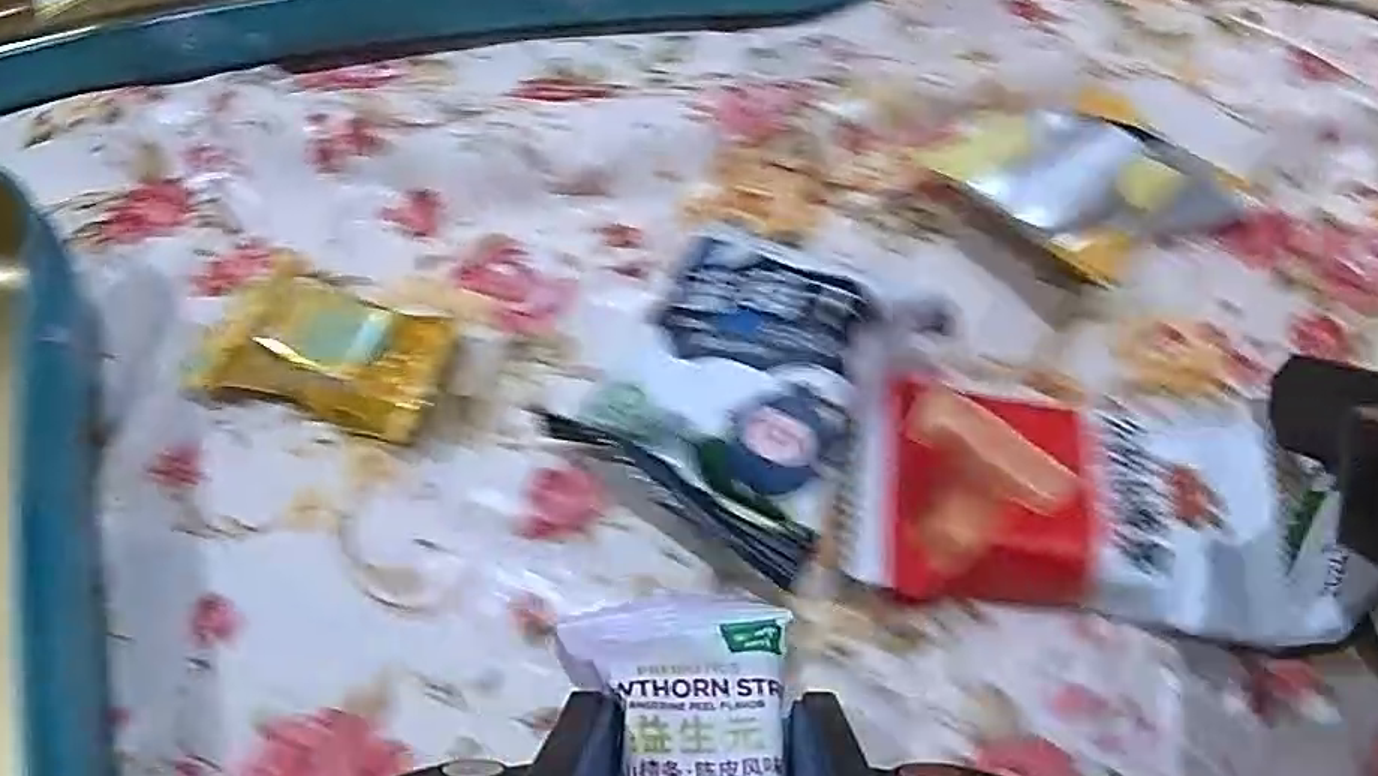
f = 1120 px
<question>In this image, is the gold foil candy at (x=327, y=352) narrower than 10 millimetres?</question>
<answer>No</answer>
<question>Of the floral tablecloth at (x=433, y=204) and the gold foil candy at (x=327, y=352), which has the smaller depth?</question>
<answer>The gold foil candy</answer>
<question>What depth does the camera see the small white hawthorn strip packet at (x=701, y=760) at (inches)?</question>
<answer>5.5 inches</answer>
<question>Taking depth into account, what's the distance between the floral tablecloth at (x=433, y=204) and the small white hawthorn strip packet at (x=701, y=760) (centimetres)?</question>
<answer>14.3 centimetres</answer>
